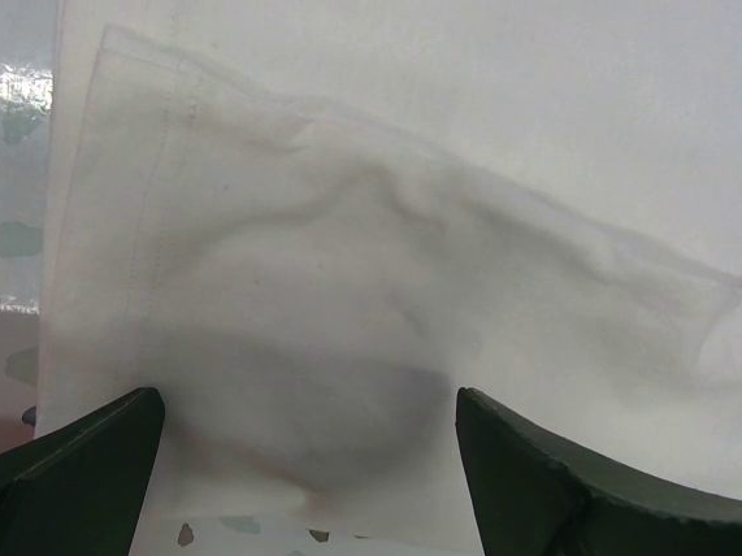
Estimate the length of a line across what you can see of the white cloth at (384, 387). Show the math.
Physical size ~ 12.6 cm
Opposite edges: (340, 529), (457, 160)
Size in pixels = sqrt((457 - 340)**2 + (529 - 160)**2) = 387 px
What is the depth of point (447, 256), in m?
0.155
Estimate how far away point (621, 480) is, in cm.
8.0
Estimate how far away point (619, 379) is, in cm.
17.4
